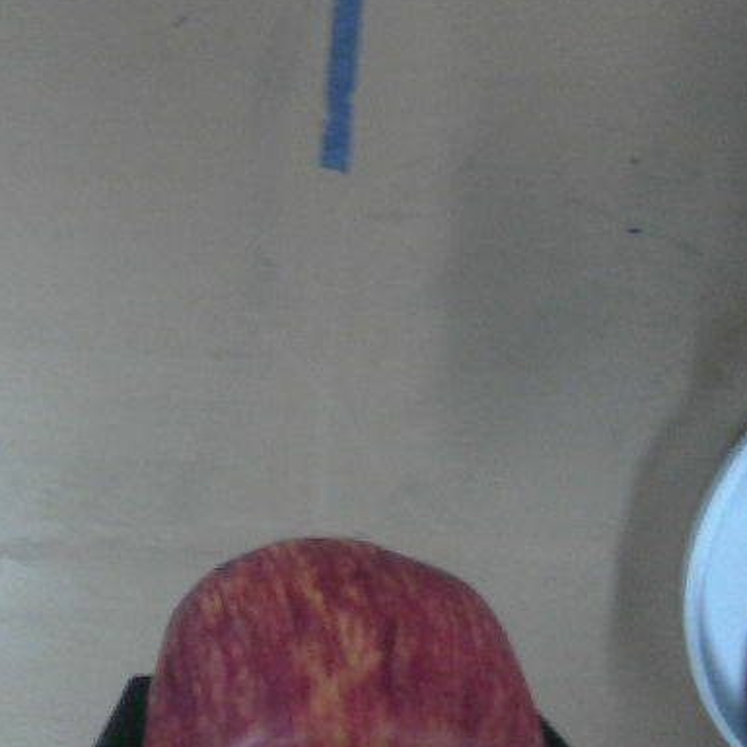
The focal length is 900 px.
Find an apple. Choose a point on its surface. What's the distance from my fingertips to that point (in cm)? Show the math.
Where the fingertips would meet: at (317, 724), depth ≈ 16.0 cm
Apple: at (343, 709), depth ≈ 10.7 cm
Forward = object depth - fingertip depth = 10.7 - 16.0 = -5.3 cm
Right of the fingertips ≈ 0.0 cm
Down from the fingertips ≈ -2.2 cm
Straight-line distance = √(forward² + right² + down²) = √((-5.3)² + 0.0² + (-2.2)²) = 5.7 cm
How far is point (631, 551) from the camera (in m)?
0.331
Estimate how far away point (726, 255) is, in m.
0.315
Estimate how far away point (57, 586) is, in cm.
32.2
